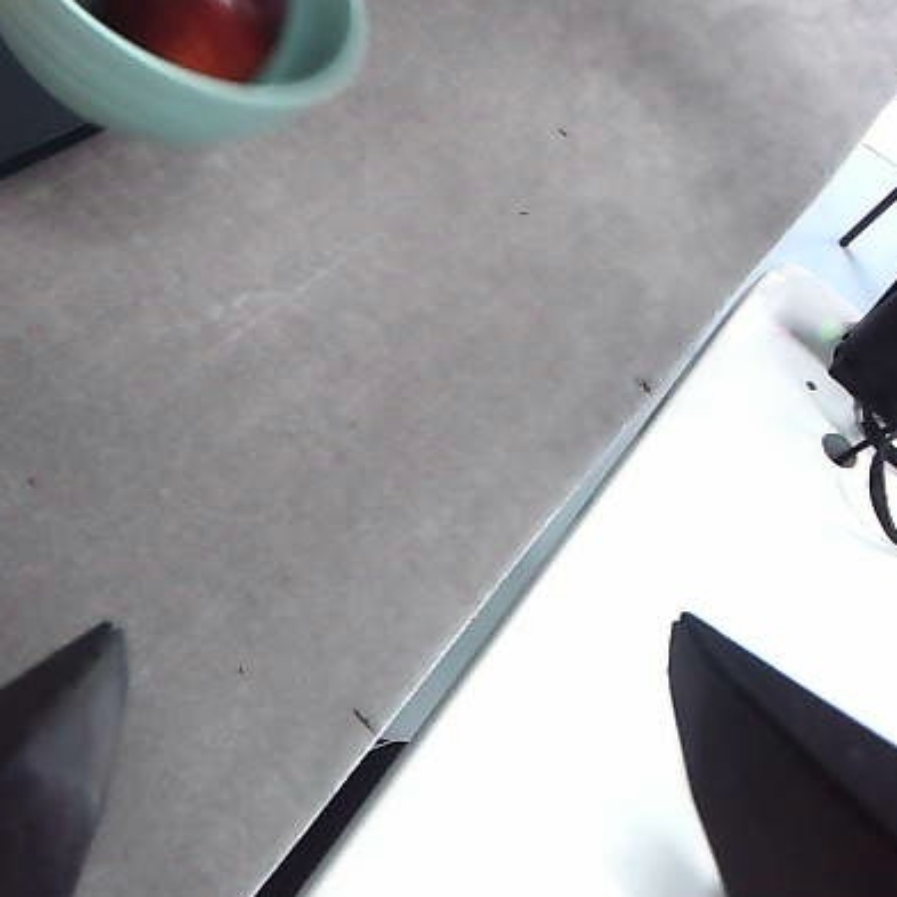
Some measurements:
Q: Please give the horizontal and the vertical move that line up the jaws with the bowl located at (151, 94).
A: 3.2 inches left, 1.8 inches up.
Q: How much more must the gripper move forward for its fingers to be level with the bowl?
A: 9.6 inches.
